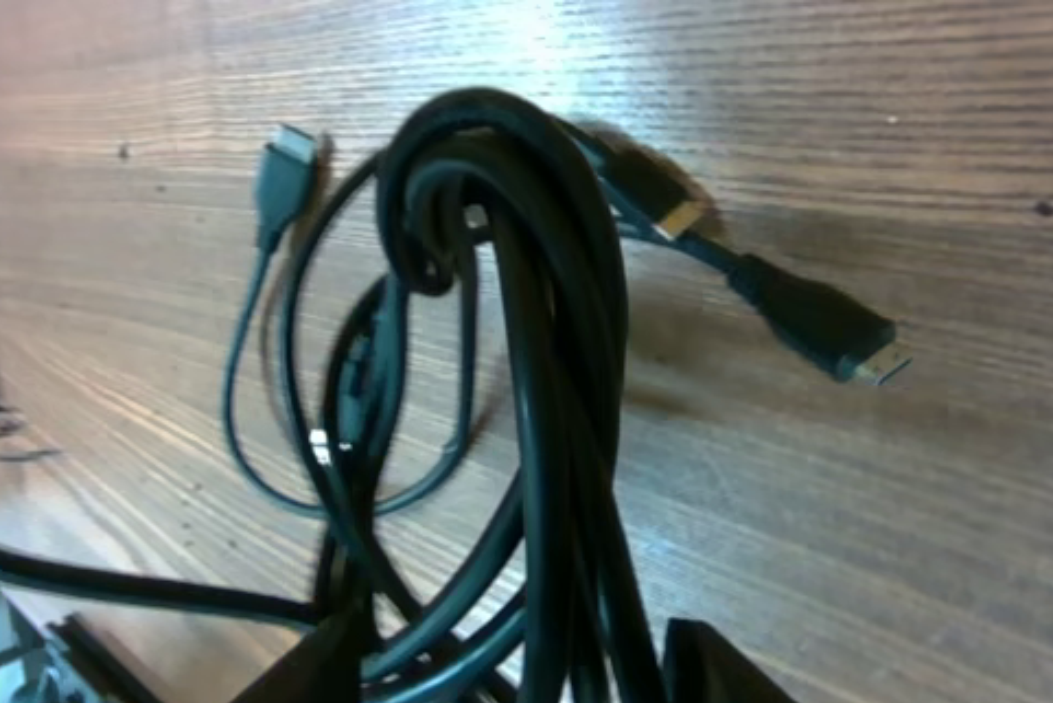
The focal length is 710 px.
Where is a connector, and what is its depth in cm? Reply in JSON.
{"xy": [287, 176], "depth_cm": 27.7}
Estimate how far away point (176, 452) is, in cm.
39.6
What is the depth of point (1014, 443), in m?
0.149
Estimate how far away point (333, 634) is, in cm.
8.4
